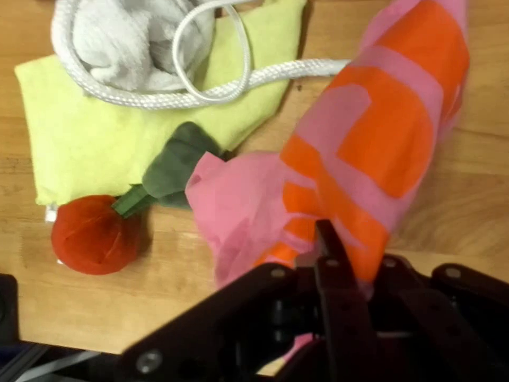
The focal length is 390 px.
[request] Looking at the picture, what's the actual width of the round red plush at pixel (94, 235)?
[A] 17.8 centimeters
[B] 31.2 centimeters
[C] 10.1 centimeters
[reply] [C]
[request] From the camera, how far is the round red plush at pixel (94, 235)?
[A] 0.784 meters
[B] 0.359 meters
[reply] [B]
